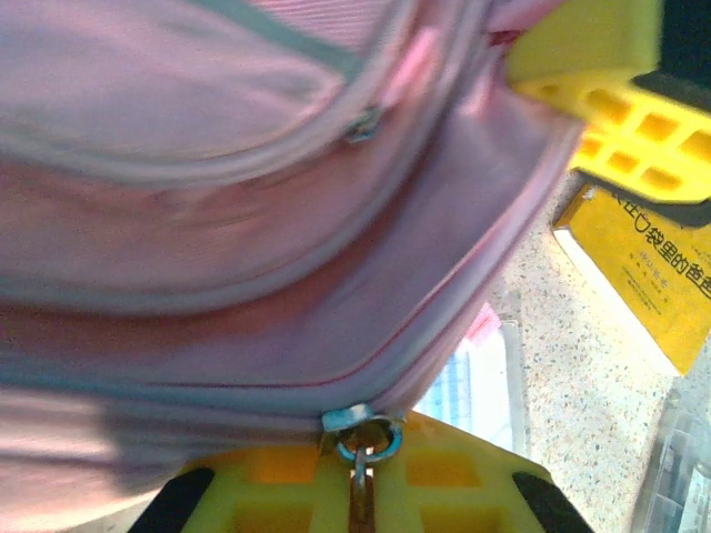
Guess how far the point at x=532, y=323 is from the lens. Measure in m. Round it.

0.27

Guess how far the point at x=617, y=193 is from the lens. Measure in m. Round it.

0.13

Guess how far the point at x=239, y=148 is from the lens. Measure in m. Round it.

0.09

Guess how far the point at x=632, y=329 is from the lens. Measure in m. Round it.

0.29

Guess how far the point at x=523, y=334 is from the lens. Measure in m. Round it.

0.27

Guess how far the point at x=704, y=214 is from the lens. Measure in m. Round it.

0.12

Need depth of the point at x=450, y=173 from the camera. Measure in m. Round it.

0.10

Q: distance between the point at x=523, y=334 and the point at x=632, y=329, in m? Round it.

0.09

